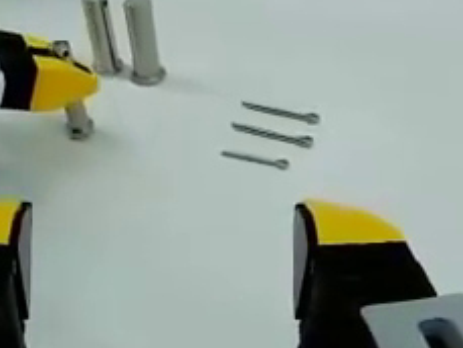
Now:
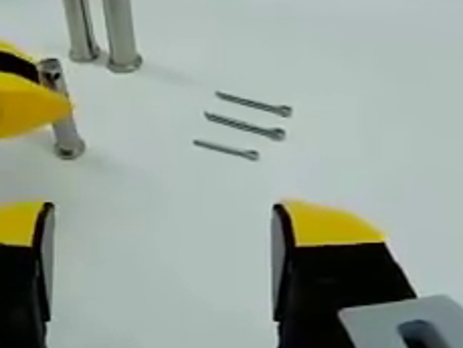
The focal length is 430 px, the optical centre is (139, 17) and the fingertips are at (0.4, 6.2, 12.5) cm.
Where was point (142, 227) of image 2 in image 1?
[169, 235]
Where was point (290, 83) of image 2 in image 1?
[313, 90]
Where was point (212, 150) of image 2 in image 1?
[241, 160]
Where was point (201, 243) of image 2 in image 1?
[229, 251]
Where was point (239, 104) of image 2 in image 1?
[266, 113]
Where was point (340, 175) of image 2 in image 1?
[366, 178]
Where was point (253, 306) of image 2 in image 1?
[273, 305]
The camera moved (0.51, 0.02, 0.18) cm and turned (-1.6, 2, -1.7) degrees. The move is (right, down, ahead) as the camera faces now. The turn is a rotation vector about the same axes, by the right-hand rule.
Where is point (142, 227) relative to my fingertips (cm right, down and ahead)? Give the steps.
Same point in image 1: (169, 235)
Lens distortion: too large to triangulate
Depth ~ 19.4 cm
Right of the camera ~ 0.2 cm
Down from the camera ~ 10.3 cm
From the fingertips = (right, down, depth) - fingertips = (0.2, 10.3, 19.4) - (0.4, 6.2, 12.5) = (-0.2, 4.1, 6.9) cm
Would the fingertips close on that exact spot? no
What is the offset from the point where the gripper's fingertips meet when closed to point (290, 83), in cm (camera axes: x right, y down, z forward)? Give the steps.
Same point in image 1: (313, 90)
Lens distortion: too large to triangulate
Depth ~ 28.3 cm
Right of the camera ~ 10.5 cm
Down from the camera ~ 4.6 cm
From the fingertips = (right, down, depth) - fingertips = (10.5, 4.6, 28.3) - (0.4, 6.2, 12.5) = (10.1, -1.6, 15.8) cm
Would the fingertips close on that exact spot? no
